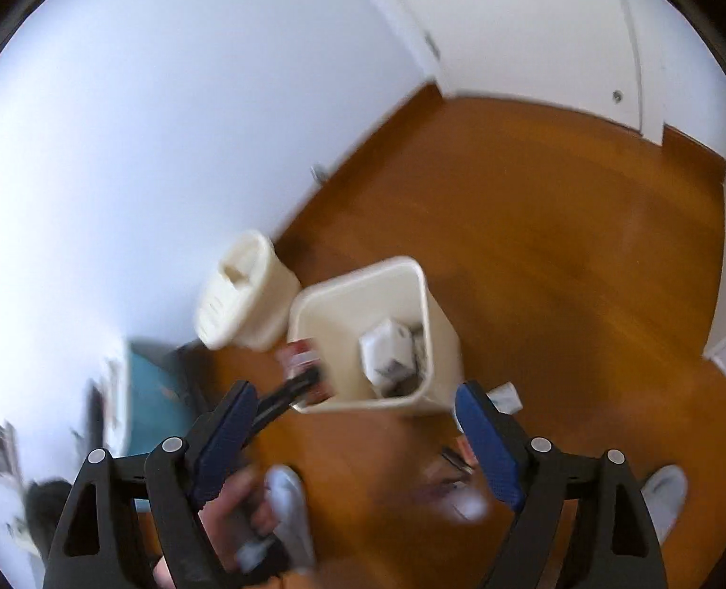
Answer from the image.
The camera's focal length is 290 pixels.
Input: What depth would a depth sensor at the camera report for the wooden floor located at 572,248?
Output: Roughly 519 mm.
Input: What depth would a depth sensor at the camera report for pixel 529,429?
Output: Roughly 426 mm.
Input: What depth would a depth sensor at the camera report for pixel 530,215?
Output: Roughly 610 mm.
